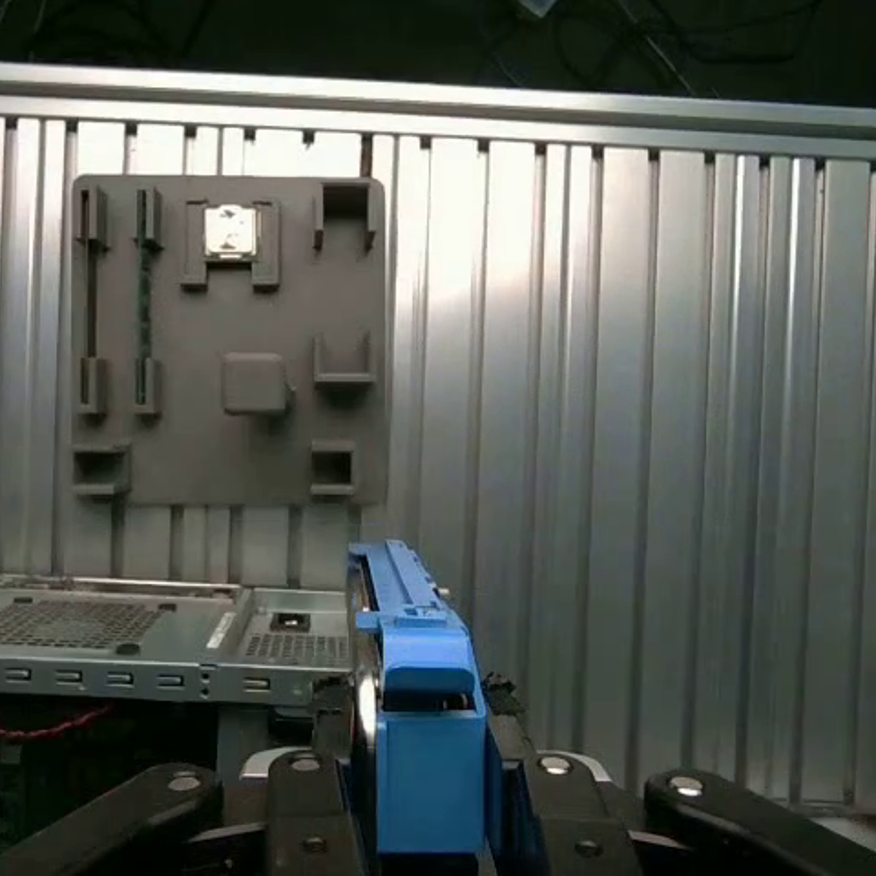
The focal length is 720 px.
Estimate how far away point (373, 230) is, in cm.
44.7
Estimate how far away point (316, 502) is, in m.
0.485
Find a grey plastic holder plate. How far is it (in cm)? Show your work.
Position in the image: (232, 292)
Edge pixels: (229, 177), (229, 502)
Size in pixels = 502 - 177 = 325 px
Real size: about 21.4 cm
Depth = focal length * real size / size in pixels = 720 * 21.4 / 325 = 47.4 cm
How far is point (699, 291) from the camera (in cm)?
49.8
